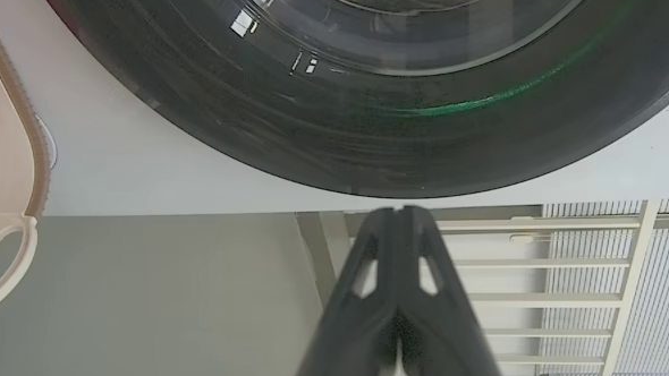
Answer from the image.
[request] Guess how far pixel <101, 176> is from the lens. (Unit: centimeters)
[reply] 49
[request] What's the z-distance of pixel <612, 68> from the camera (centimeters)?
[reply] 33
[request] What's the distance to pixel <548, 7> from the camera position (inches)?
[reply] 14
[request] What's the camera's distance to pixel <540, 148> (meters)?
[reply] 0.37
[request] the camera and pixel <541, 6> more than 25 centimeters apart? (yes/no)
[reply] yes
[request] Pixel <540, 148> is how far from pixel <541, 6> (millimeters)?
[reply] 100
